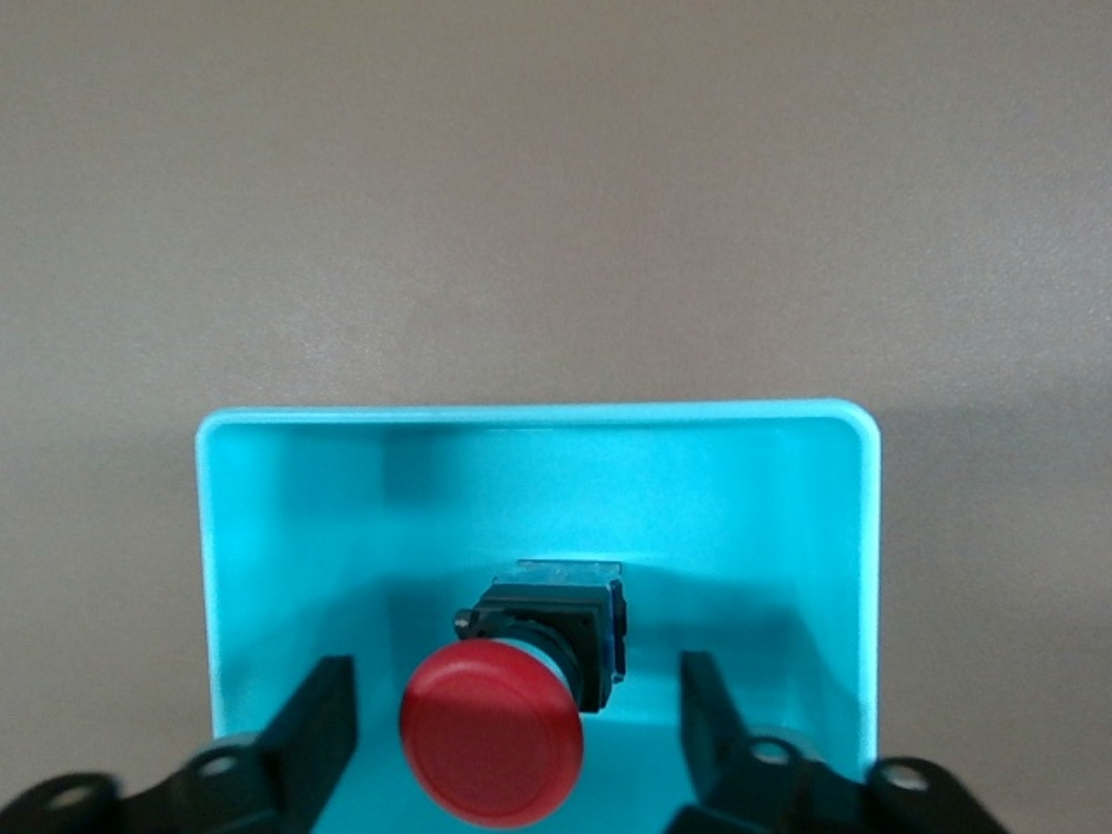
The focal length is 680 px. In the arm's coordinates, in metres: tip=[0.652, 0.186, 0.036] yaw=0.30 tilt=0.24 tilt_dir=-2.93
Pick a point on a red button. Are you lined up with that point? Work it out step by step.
Red button: at (490, 735)
Going straight down, the gripper lands at: (519, 679)
Error right in the picture ≈ 0.006 m, after correcting for the viewing angle (in raw pixels, the point is left of the landing spot)
Error up in the picture ≈ 0.005 m, after correcting for the viewing angle (in raw pixels, the point is below the landing spot)
Picture right, in the arm's axes = (cos(yaw), sin(yaw)) = (cos(0.30), sin(0.30)) = (0.955, 0.296)
Picture up, in the arm's axes = (-sin(yaw), cos(yaw)) = (-0.296, 0.955)
Move = error right * picture right + error up * picture up = 0.006 * (0.955, 0.296) + 0.005 * (-0.296, 0.955) = (0.004, 0.007) m
Goal = tip + move = (0.652, 0.186) + (0.004, 0.007) = (0.656, 0.193) m
Length of the move = sqrt(0.004^2 + 0.007^2) = 0.008 m
Lined up (within 0.02 m)? 0.008 < 0.02, so yes
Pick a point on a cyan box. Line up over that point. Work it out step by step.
Cyan box: at (523, 419)
Going straight down, the gripper lands at: (519, 679)
Error right in the picture ≈ 0.010 m
Error up in the picture ≈ 0.065 m
Picture right, in the arm's axes = (cos(yaw), sin(yaw)) = (cos(0.30), sin(0.30)) = (0.955, 0.296)
Picture up, in the arm's axes = (-sin(yaw), cos(yaw)) = (-0.296, 0.955)
Move = error right * picture right + error up * picture up = 0.010 * (0.955, 0.296) + 0.065 * (-0.296, 0.955) = (-0.010, 0.065) m
Goal = tip + move = (0.652, 0.186) + (-0.010, 0.065) = (0.642, 0.251) m
Length of the move = sqrt((-0.010)^2 + 0.065^2) = 0.066 m
Already lined up (within 0.02 m)? 0.066 >= 0.02, so no
